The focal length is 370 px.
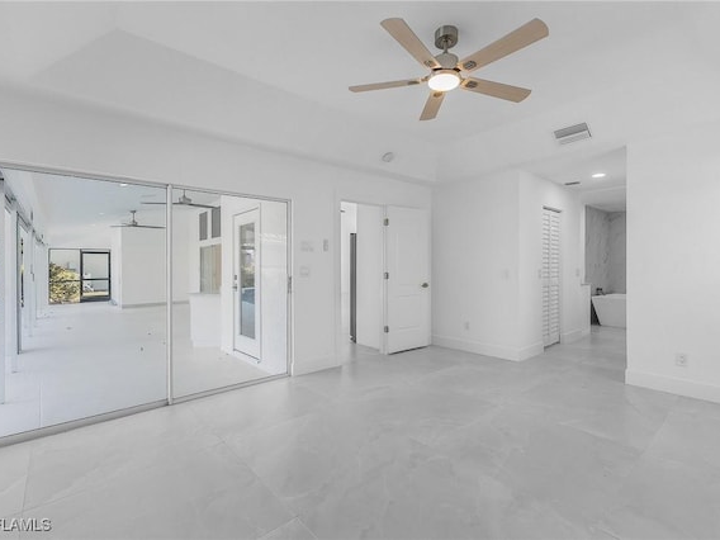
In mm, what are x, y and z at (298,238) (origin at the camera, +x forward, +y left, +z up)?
(4367, 717, 365)

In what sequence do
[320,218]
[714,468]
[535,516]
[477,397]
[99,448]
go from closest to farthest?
[535,516]
[714,468]
[99,448]
[477,397]
[320,218]

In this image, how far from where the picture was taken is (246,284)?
5043 millimetres

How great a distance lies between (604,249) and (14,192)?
1028 cm

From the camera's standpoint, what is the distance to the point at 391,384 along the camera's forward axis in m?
3.98

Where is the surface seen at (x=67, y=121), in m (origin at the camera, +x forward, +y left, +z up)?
(2.95, 2.27, 1.16)

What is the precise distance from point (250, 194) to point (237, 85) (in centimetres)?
109

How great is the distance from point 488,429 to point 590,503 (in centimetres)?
94

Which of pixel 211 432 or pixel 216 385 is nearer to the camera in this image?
pixel 211 432

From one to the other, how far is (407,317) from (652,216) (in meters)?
3.18

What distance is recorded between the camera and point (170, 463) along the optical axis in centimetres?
244

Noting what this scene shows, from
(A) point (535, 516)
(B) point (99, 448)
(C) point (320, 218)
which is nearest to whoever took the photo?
(A) point (535, 516)

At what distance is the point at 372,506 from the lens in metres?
1.96

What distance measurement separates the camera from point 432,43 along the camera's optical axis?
2799 mm

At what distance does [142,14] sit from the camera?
2.45 meters

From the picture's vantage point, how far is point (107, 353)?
5165mm

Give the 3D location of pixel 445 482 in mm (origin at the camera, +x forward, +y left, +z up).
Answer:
(2155, -501, -1239)

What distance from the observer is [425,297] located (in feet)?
18.9

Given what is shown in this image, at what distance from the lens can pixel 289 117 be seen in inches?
146

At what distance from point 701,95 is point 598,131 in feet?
2.61

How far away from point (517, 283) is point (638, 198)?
1627mm

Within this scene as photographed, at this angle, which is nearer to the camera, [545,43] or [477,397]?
[545,43]

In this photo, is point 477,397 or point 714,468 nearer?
point 714,468
